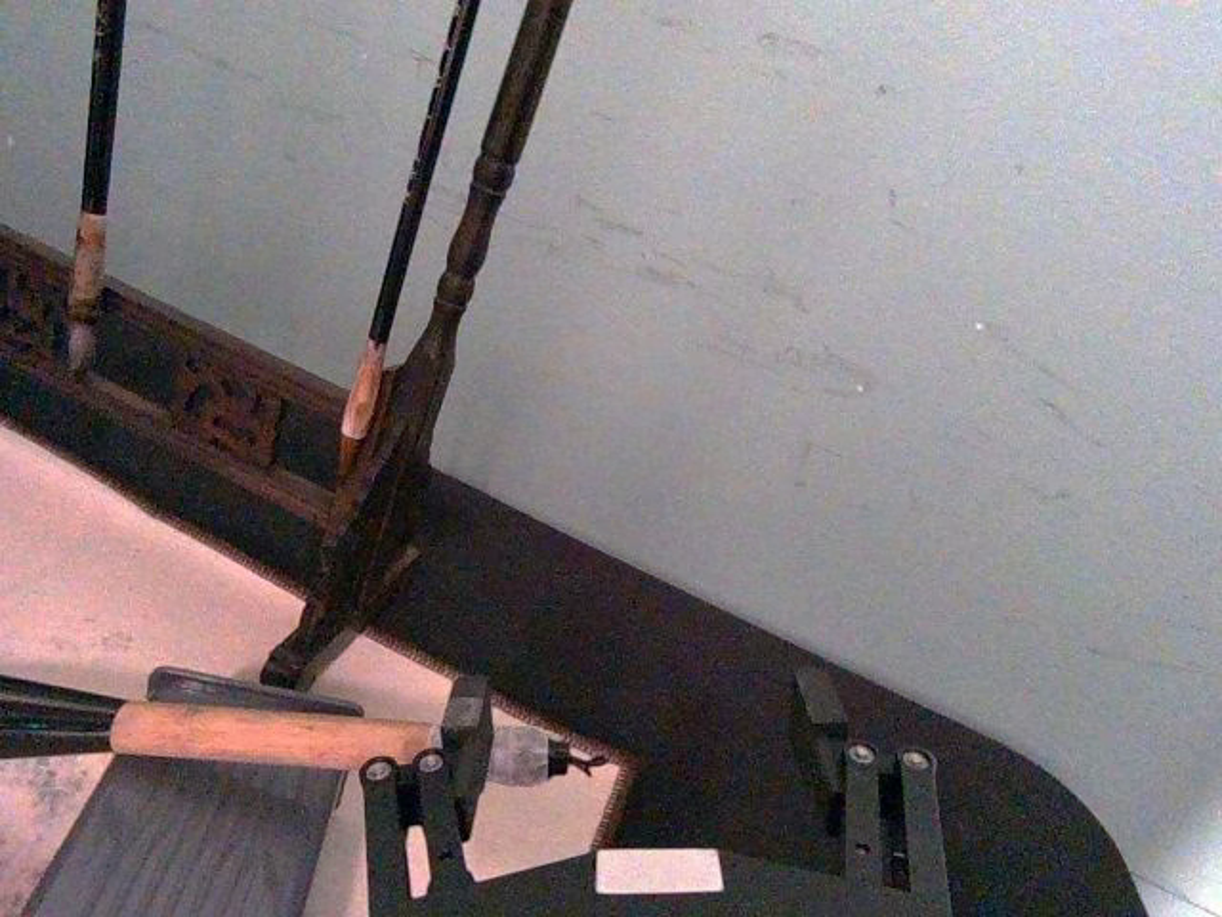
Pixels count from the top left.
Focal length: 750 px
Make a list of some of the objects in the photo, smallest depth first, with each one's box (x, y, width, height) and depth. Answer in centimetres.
1. dark gray slab: [25, 669, 338, 248], 18.5 cm
2. calligraphy brush: [340, 0, 139, 476], 26.9 cm
3. calligraphy brush: [67, 0, 59, 374], 27.9 cm
4. dark wooden brush stand: [262, 0, 309, 688], 29.1 cm
5. beige felt mat: [0, 426, 628, 491], 29.6 cm

